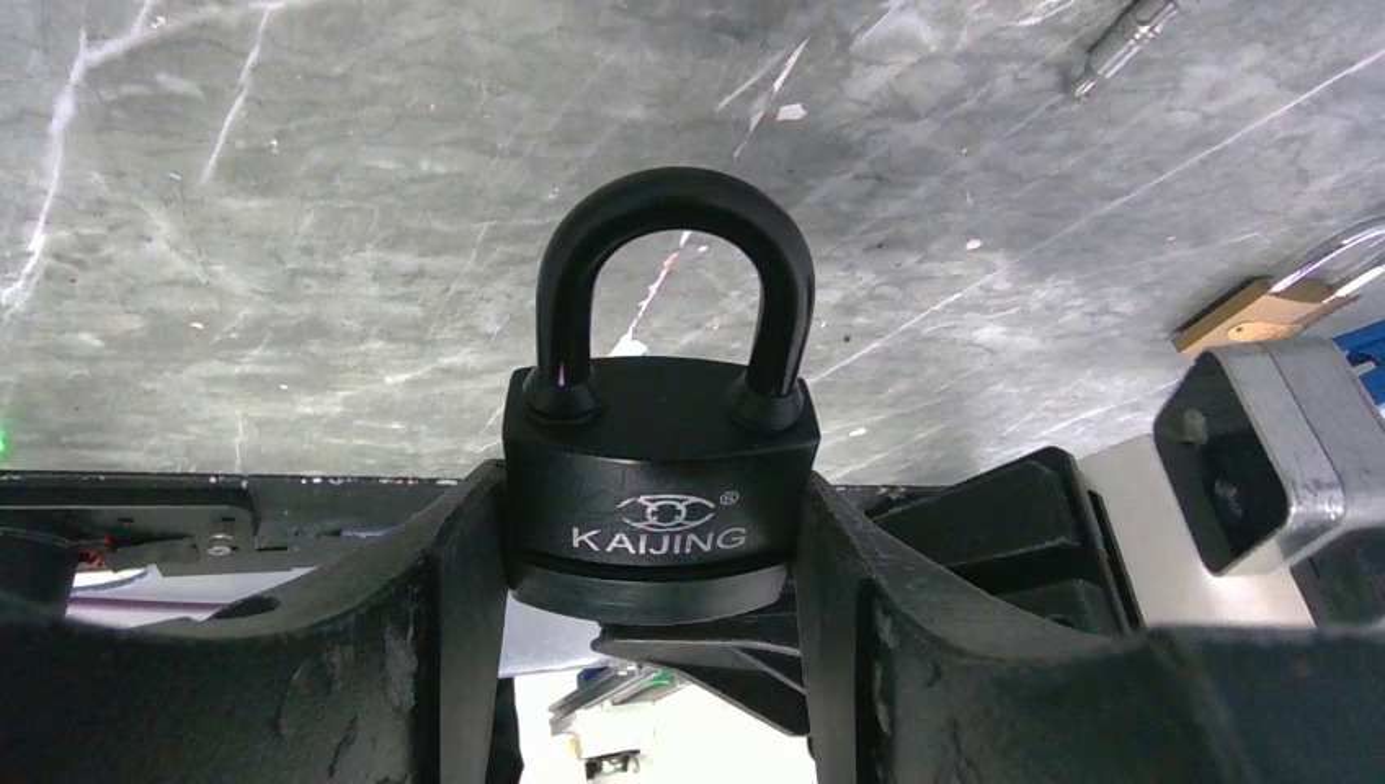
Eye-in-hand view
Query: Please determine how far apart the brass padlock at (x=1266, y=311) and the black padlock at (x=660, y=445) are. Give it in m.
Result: 0.379
